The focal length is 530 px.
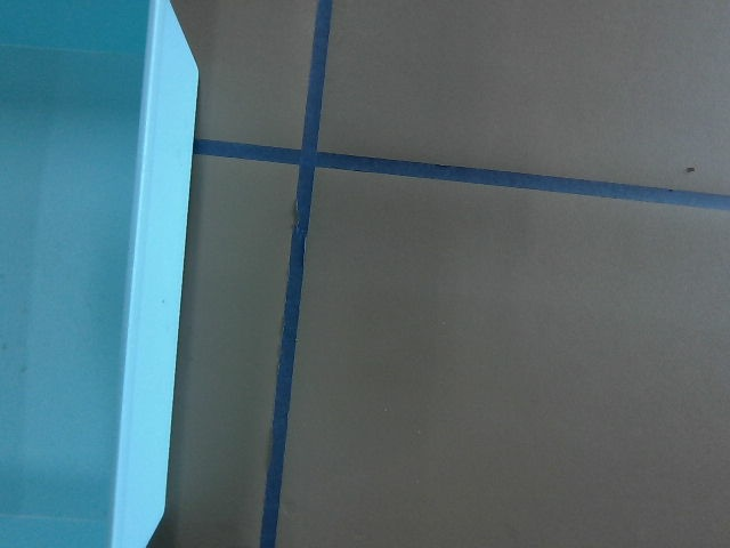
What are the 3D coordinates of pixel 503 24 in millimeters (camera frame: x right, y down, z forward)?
(94, -170, 361)

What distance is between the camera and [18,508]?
337 mm

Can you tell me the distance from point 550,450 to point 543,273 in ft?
0.39

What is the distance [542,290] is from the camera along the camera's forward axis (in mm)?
358

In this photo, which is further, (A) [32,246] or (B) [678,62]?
(B) [678,62]

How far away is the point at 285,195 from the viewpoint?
35.2 centimetres

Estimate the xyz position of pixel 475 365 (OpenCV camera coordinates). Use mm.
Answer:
(73, 63, 355)

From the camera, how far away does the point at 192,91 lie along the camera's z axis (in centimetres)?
32.0

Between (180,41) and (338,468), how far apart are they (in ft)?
0.90

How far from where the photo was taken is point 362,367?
0.35 meters

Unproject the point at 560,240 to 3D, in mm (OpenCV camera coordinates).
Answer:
(132, -22, 359)

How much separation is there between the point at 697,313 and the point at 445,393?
18.3 centimetres

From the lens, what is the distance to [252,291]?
35.0 centimetres

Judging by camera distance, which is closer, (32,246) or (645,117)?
(32,246)

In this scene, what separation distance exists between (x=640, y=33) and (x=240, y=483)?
0.41 m

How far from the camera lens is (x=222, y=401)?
347 mm

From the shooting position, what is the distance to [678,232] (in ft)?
1.19

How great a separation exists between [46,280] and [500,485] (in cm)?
32.8

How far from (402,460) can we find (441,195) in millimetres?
179

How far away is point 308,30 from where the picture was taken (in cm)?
35.5
